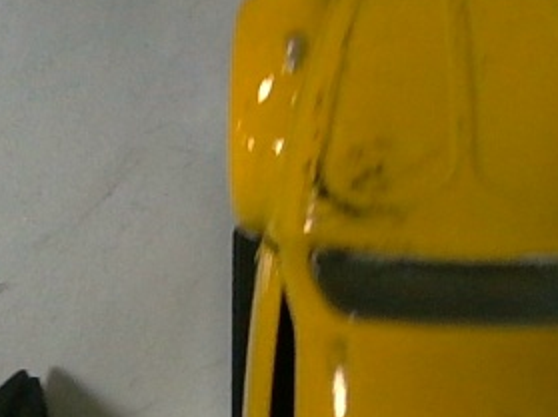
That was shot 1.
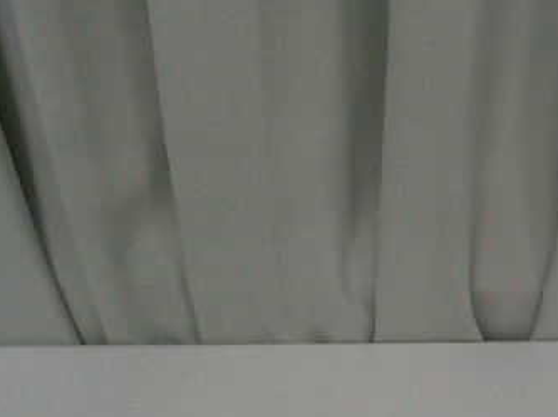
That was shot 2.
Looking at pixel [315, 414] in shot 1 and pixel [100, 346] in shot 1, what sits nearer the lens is pixel [315, 414] in shot 1.
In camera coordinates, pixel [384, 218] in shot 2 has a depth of 0.468 meters.
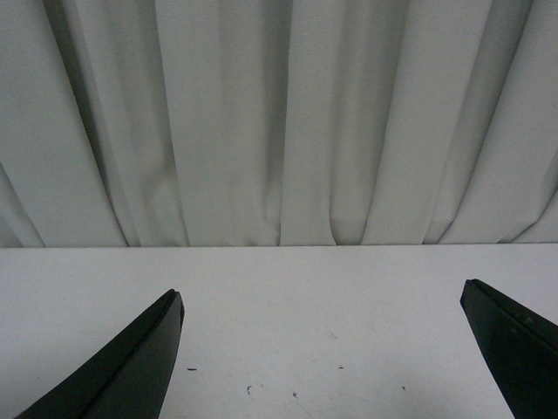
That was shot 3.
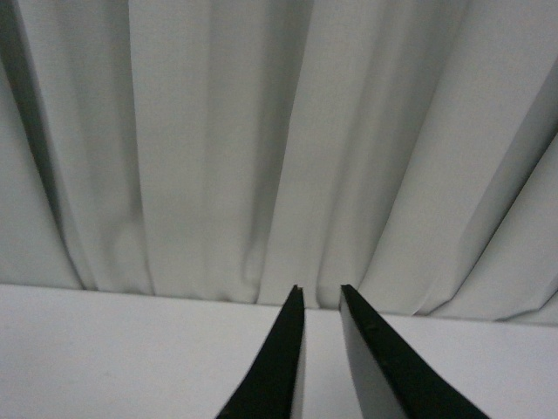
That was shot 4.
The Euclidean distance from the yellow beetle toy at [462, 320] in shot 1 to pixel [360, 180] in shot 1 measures 0.015 meters.
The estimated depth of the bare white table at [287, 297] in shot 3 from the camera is 0.465 meters.
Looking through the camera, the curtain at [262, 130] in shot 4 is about 0.332 meters away.
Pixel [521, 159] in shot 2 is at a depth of 0.450 meters.
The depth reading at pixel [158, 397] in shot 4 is 0.376 meters.
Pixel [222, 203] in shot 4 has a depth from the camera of 0.374 meters.
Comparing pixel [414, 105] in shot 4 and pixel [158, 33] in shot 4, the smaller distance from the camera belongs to pixel [158, 33] in shot 4.
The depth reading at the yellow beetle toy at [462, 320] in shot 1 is 0.071 meters.
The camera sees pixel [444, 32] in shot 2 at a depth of 0.393 meters.
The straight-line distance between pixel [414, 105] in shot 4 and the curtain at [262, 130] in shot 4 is 0.145 meters.
